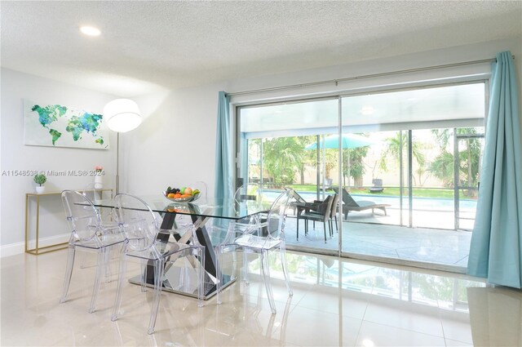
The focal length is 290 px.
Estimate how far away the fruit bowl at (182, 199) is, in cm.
298.4
